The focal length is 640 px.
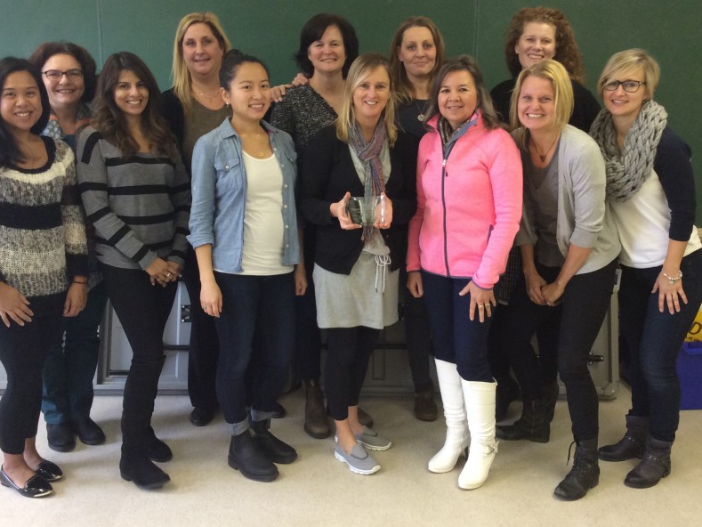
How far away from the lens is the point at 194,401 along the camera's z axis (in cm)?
296

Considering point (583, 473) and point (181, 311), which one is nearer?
point (583, 473)

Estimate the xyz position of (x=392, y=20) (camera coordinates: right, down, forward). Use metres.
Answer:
(0.22, -1.29, 3.33)

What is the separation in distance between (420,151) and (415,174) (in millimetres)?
106

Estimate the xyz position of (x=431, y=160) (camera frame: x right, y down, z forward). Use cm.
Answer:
(29, -37, 228)

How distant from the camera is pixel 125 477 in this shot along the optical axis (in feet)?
8.15

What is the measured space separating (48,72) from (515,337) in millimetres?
2131

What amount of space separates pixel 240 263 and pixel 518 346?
3.88 feet

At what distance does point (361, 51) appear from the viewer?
3.42m

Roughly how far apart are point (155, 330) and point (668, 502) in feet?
6.55

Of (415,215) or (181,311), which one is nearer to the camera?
(415,215)

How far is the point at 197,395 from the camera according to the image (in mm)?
2946

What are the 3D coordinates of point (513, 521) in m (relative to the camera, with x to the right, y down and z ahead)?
(0.57, 0.89, 2.24)

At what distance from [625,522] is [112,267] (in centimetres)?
203

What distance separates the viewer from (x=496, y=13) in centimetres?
332

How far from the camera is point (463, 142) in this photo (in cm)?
221

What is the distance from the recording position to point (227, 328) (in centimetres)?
239

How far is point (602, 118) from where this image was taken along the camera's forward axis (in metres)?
2.36

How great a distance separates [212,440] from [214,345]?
403mm

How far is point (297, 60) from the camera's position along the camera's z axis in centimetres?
273

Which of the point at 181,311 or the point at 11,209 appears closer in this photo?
the point at 11,209
